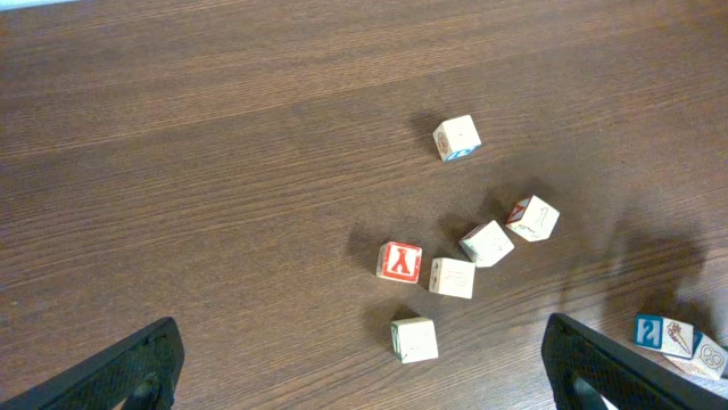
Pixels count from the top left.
distance from fingertips to the red-faced cube seen at (400, 255)?
=> 8.7in
Relative to my gripper, is the blue-marked cube seen at (456, 132) on the left or the right?
=> Right
If we only count the gripper's forward direction, how far is the blue-marked cube seen at (456, 132) from the fingertips?
=> 10.6in
